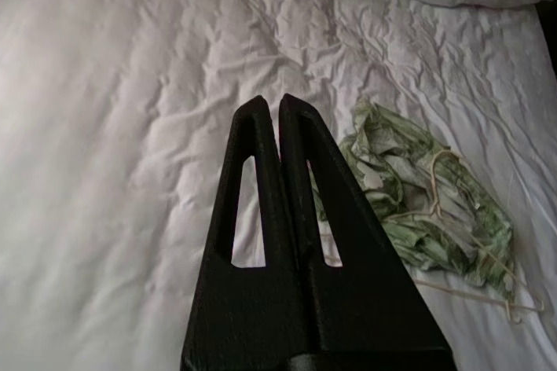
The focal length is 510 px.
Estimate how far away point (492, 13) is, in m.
1.241
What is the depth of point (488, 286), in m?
0.780
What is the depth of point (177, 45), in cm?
86.2
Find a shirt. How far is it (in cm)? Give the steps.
Position in the image: (417, 200)
Opposite edges: (354, 116), (515, 308)
Span in the image = √((515 - 354)² + (308 - 116)²) = 251 px
Physical span ≈ 38.5 cm
Distance from the camera = focal length × physical span / span in the image = 510 × 38.5 / 251 = 78.2 cm
